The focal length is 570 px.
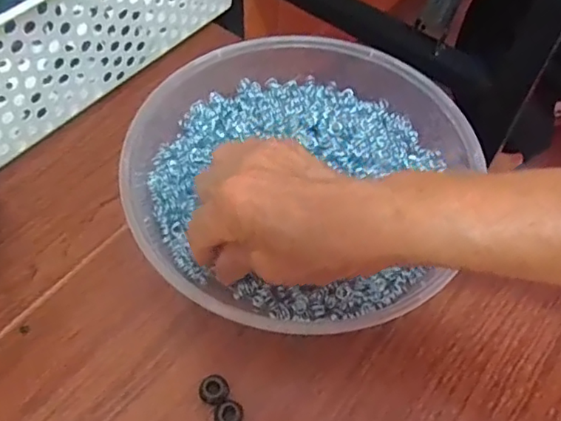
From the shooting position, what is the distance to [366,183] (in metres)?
0.274

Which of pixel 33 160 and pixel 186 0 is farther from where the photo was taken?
pixel 186 0

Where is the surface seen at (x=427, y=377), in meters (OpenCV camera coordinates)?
(0.085, 0.096, 0.327)

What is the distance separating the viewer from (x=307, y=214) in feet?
0.869

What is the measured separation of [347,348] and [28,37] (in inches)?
10.47

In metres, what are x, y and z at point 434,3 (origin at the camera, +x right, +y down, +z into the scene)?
(0.142, -0.190, 0.513)

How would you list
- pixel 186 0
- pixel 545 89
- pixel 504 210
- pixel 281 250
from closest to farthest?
pixel 504 210
pixel 281 250
pixel 186 0
pixel 545 89

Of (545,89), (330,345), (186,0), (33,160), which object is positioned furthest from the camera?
(545,89)

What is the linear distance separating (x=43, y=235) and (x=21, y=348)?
74 millimetres

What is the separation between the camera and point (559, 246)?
0.777ft

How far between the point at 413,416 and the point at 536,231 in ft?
0.440

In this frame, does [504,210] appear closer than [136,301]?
Yes

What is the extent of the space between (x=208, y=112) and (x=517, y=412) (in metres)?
0.282

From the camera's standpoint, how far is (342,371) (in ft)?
1.066

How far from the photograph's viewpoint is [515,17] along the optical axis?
45.2cm

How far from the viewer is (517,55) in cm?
46.6

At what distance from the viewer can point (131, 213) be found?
33.2 cm

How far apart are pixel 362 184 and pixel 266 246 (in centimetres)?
5.5

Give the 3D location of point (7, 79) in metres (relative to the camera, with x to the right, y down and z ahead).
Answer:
(-0.167, -0.080, 0.351)

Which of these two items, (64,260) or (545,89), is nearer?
(64,260)

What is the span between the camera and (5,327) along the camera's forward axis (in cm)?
33.6

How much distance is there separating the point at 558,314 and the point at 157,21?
347mm

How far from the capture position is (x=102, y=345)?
332mm
